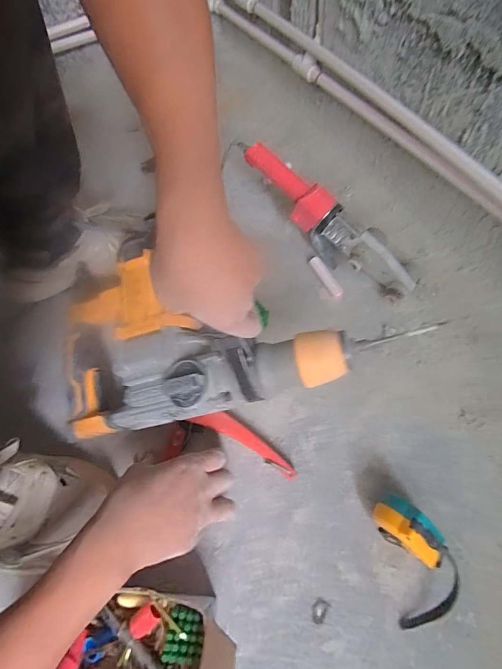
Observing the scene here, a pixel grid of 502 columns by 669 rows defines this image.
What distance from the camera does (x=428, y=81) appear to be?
0.420 m

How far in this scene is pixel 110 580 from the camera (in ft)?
1.108

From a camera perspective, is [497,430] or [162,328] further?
[497,430]

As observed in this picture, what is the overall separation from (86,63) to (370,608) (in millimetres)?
1141

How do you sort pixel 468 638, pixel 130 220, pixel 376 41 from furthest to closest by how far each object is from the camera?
pixel 130 220
pixel 376 41
pixel 468 638

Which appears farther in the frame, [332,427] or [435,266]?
[435,266]

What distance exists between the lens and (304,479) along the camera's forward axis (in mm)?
478

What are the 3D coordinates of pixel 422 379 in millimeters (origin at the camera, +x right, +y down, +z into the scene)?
(253, 60, 517)

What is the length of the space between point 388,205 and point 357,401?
1.207ft

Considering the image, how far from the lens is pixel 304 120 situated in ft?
2.358

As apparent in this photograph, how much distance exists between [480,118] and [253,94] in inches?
26.89

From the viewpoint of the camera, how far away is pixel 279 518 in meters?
0.466

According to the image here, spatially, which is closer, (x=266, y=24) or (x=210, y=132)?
(x=210, y=132)

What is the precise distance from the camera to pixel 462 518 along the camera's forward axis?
45.5cm

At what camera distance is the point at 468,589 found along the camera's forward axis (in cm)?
42.8

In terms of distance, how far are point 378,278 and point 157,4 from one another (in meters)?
0.462

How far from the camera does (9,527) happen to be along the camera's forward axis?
1.394ft

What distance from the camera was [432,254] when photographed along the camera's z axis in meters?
0.569

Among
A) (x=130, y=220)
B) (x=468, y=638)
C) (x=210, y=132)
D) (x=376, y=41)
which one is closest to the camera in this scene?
(x=210, y=132)

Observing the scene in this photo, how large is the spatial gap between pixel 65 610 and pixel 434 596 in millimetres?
369

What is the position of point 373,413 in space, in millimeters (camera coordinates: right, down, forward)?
(172, 103, 503)

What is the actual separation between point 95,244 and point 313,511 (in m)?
0.482

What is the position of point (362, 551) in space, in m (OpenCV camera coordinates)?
(0.133, 0.245, 0.447)
